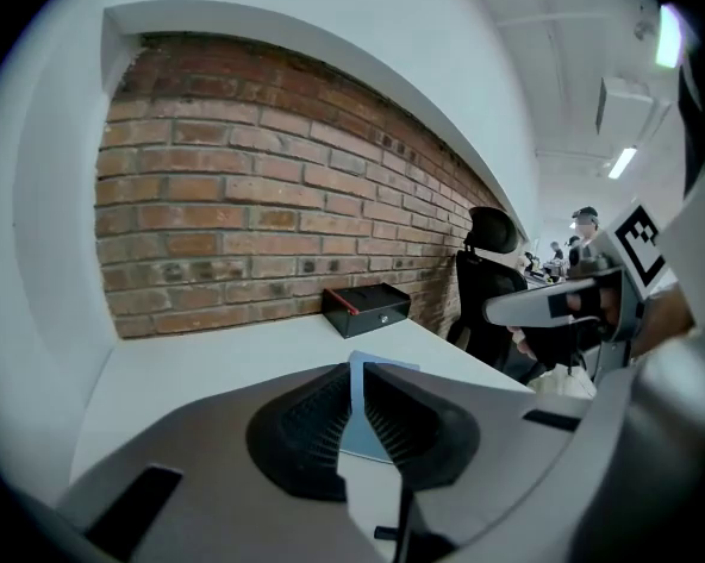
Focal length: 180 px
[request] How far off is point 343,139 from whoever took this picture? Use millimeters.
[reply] I'd say 410 mm.
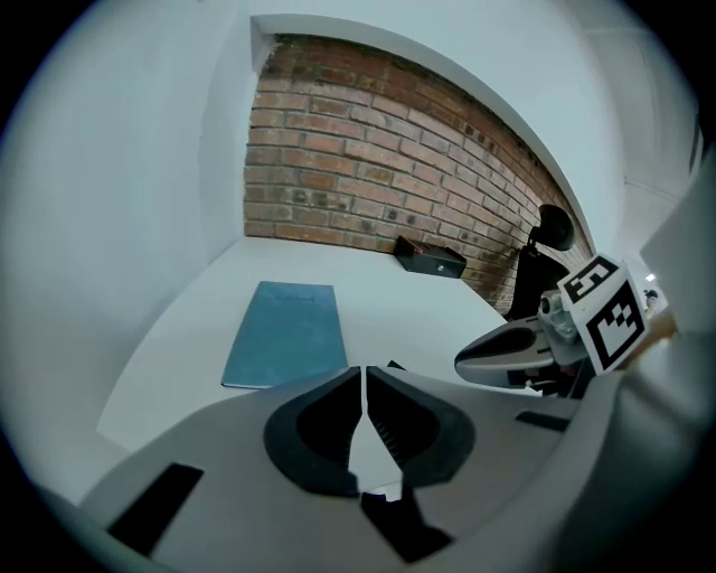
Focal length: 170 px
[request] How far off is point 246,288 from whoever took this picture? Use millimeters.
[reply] I'd say 296 mm.
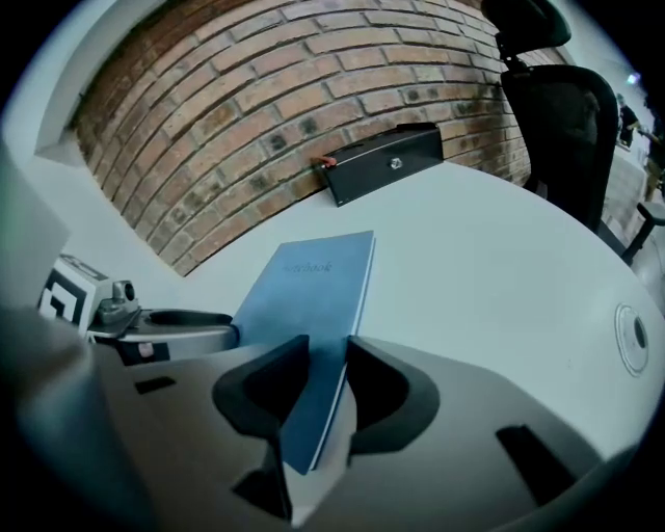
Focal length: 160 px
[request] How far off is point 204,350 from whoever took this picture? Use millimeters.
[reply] I'd say 102 mm.
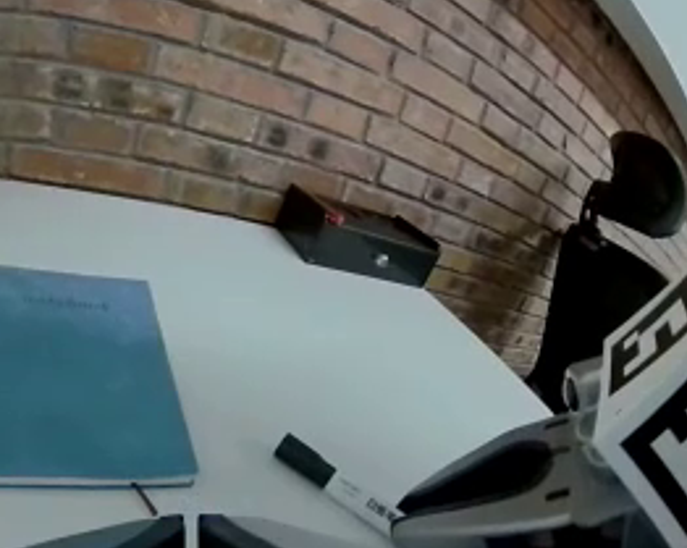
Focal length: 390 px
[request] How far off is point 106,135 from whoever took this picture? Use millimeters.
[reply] I'd say 489 mm.
